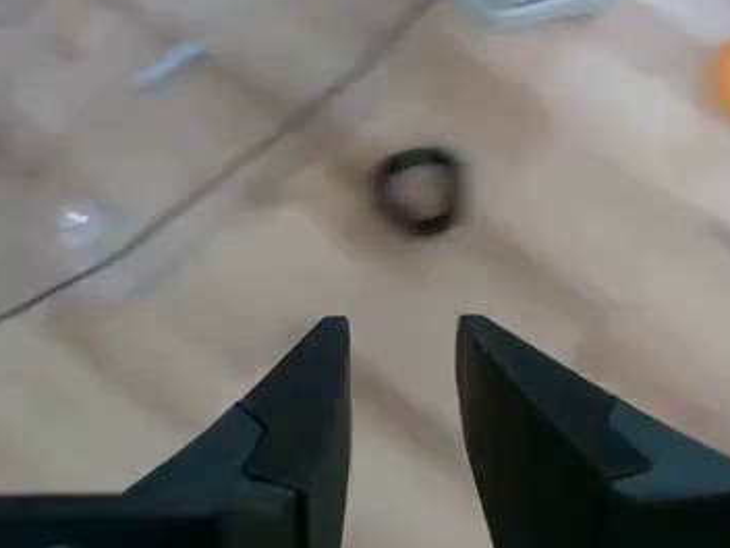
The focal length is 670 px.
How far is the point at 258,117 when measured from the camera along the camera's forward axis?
37.2 centimetres

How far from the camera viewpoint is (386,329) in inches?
14.11

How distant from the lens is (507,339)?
9.7 cm

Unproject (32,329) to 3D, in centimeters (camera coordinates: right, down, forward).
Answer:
(-17.7, 2.9, 35.6)

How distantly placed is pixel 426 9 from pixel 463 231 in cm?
13.1

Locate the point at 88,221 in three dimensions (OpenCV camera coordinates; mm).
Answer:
(-151, -29, 364)

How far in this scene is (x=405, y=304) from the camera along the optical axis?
0.360 m

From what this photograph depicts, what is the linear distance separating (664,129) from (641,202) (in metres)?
0.044

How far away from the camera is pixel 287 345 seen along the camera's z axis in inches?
14.04

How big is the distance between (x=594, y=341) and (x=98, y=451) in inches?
10.39

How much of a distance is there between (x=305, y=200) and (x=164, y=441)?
5.73 inches

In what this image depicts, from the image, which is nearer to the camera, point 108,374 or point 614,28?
point 108,374

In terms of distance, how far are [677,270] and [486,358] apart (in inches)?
12.35

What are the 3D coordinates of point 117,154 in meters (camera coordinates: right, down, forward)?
(-0.138, -0.066, 0.368)

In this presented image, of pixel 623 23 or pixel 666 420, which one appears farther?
pixel 623 23

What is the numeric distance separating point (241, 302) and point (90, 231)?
0.303 ft

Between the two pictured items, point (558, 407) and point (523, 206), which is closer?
point (558, 407)

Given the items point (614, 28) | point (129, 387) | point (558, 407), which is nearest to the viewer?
point (558, 407)

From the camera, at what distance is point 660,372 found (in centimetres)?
35.7

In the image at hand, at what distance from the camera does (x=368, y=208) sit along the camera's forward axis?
36.6 centimetres

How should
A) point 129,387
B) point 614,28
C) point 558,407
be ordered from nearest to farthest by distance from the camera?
point 558,407
point 129,387
point 614,28

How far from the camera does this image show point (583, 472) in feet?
0.210

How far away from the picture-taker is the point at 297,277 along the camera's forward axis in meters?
0.361
